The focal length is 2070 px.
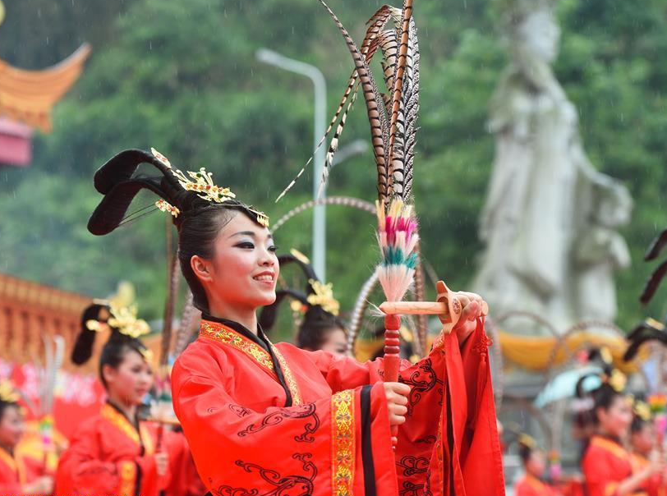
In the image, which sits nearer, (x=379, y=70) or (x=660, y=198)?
(x=379, y=70)

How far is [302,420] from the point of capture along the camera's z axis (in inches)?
234

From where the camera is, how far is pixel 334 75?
148 feet

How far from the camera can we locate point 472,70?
4259 centimetres

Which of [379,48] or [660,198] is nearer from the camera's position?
[379,48]

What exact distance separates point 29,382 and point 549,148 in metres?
15.3

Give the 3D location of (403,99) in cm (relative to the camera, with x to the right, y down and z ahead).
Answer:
(22, -46, 639)

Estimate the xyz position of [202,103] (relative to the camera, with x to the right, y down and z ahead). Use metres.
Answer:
(-2.73, -3.00, 43.18)

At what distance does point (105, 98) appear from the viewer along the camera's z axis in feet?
149

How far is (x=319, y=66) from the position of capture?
45.1 m

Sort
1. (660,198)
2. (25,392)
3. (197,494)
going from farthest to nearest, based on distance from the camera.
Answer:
(660,198), (25,392), (197,494)

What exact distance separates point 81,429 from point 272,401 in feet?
15.3

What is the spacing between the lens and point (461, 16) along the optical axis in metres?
45.7

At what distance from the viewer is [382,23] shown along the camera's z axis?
7.11 m

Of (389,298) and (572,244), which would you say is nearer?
(389,298)

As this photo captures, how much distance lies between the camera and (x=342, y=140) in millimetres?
42598

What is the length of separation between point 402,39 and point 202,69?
38523 mm

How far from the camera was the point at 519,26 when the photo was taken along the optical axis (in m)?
34.8

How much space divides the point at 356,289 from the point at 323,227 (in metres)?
3.81

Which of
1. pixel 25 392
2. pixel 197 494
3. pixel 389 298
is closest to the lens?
pixel 389 298

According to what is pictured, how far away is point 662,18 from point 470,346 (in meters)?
38.3

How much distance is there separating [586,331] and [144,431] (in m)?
20.3

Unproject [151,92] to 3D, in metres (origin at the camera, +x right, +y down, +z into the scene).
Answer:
(-3.89, -3.33, 44.38)
